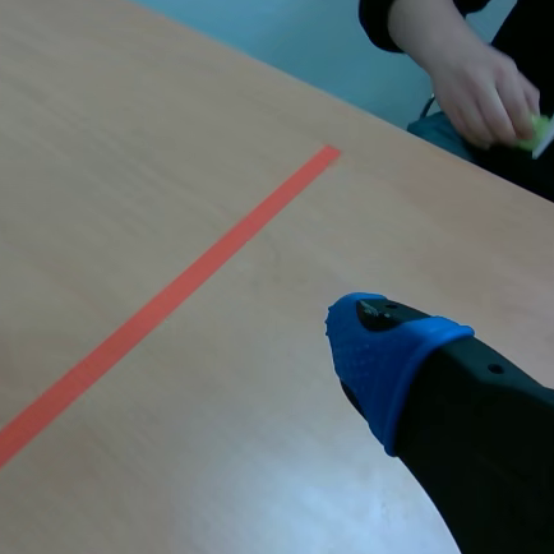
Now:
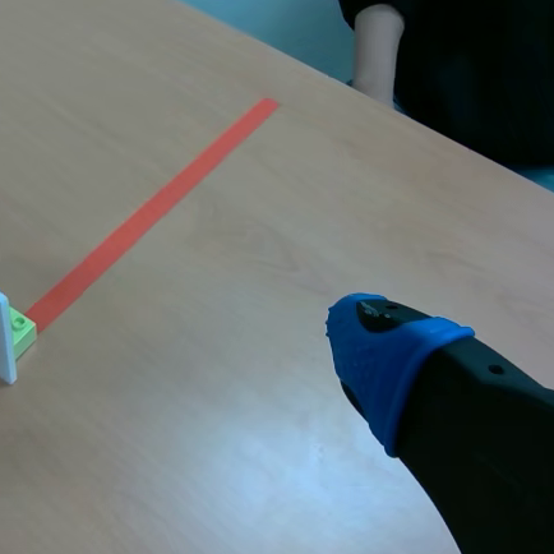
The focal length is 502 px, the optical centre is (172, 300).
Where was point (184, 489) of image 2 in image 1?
[242, 537]
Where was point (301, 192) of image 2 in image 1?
[364, 239]
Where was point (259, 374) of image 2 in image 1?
[320, 423]
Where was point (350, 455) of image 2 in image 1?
[414, 513]
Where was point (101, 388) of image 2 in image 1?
[162, 430]
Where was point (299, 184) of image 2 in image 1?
[361, 231]
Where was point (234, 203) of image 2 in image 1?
[296, 250]
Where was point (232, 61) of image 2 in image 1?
[295, 110]
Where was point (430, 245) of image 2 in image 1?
[499, 297]
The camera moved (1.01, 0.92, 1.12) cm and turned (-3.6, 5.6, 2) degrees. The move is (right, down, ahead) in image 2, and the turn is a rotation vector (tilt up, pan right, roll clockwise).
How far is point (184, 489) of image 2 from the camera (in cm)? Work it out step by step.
In image 1: (242, 537)
Lens distortion: small
With the camera's turn undone = (242, 537) rotated by (3.6, -5.6, -2) degrees = (199, 496)
Parallax in x = 199 − 184 = 15 px
Pixels from centre = 199 − 172 = 27 px
Depth = (focal length × move right − pixels from centre × move ahead) / parallax = (502 × 1.01 − 27 × 1.12) / 15 = (507.02 − 30.24) / 15 = 476.78 / 15 = 31.8 cm
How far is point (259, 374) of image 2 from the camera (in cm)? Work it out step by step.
In image 1: (320, 423)
Lens distortion: small
With the camera's turn undone = (320, 423) rotated by (3.6, -5.6, -2) degrees = (270, 383)
Parallax in x = 270 − 259 = 11 px
Pixels from centre = 270 − 172 = 98 px
Depth = (focal length × move right − pixels from centre × move ahead) / parallax = (502 × 1.01 − 98 × 1.12) / 11 = (507.02 − 109.76) / 11 = 397.26 / 11 = 36.1 cm
